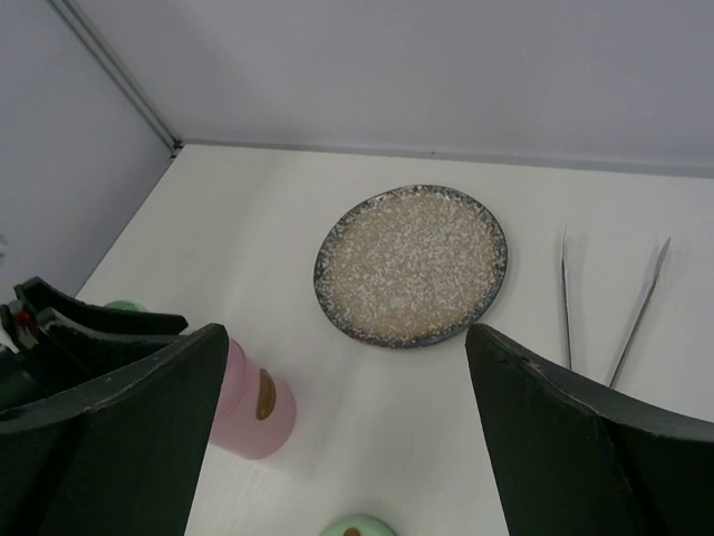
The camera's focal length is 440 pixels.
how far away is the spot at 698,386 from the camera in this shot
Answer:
approx. 45.5 cm
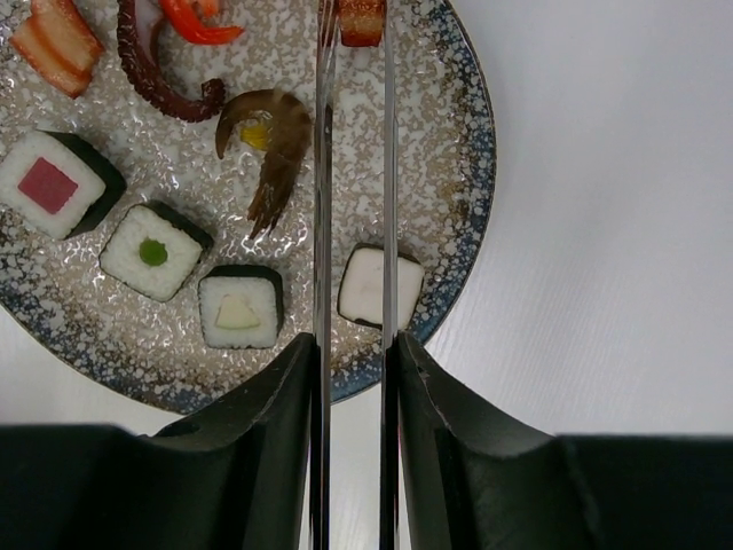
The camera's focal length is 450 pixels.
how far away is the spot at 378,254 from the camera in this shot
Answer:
approx. 23.1 cm
